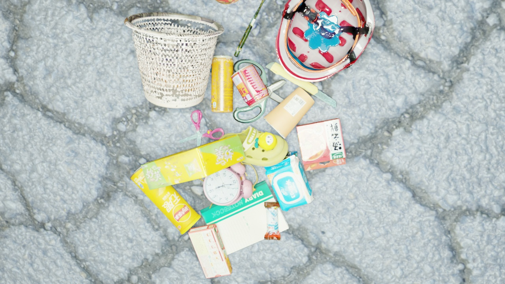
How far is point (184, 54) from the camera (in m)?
0.97
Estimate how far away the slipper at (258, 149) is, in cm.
93.5
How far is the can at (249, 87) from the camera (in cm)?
92.3
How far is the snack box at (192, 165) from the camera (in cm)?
89.7
